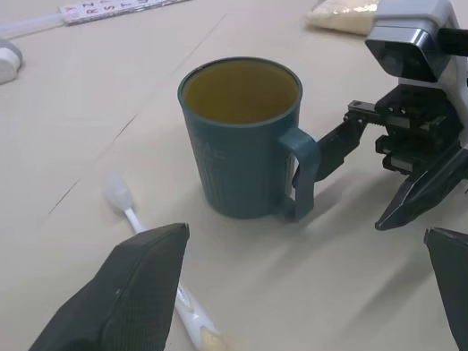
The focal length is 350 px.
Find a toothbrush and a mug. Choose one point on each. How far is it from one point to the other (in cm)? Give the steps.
Toothbrush: pixel (209, 344), depth: about 21.2 cm
Mug: pixel (247, 128), depth: about 21.0 cm
Difference in the image plane: about 13.2 cm
Depth difference = 21.2 - 21.0 = 0.2 cm
Total distance = sqrt(difference in the image plane^2 + depth difference^2) = sqrt(13.2^2 + 0.2^2) = 13.2 cm
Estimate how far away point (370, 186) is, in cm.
29.2
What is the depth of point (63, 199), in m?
0.285
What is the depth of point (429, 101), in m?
0.222
